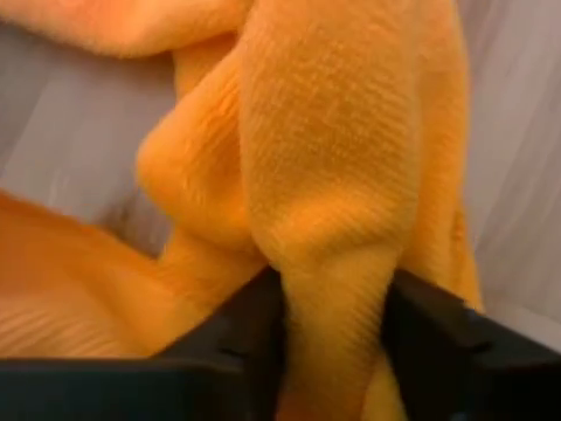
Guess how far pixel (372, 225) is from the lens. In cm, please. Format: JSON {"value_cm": 8.1}
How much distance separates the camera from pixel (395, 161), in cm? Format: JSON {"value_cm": 8.0}
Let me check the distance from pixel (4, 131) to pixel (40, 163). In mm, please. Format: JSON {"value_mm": 16}
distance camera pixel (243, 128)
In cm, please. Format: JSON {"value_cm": 8.3}
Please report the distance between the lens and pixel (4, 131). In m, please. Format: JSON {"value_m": 0.122}
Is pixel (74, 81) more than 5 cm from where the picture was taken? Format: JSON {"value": true}
